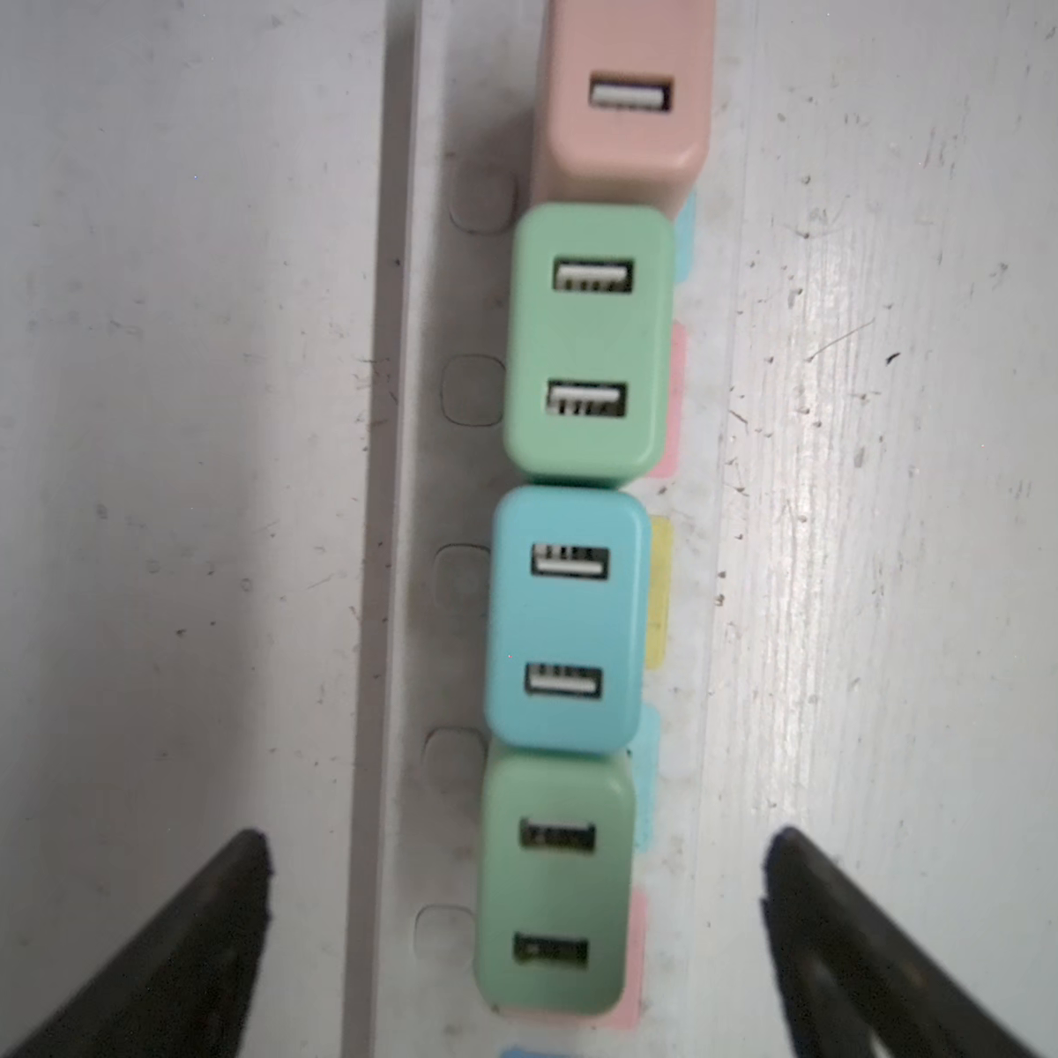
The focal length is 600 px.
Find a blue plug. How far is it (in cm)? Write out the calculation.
Position in the image: (566, 617)
Edges: (559, 751), (575, 488)
Size in the image = √((575 - 559)² + (751 - 488)²) = 263 px
Real size ≈ 4.0 cm
Depth = focal length × real size / size in the image = 600 × 4.0 / 263 = 9.1 cm
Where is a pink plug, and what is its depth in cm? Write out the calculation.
Position in the image: (625, 92)
Edges: (537, 101), (710, 110)
Size in the image = √((710 - 537)² + (110 - 101)²) = 173 px
Real size ≈ 2.6 cm
Depth = focal length × real size / size in the image = 600 × 2.6 / 173 = 9.0 cm
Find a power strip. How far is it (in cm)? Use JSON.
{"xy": [406, 513], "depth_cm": 14.3}
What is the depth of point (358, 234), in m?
0.170
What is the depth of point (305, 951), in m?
0.181
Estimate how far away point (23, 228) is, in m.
0.176
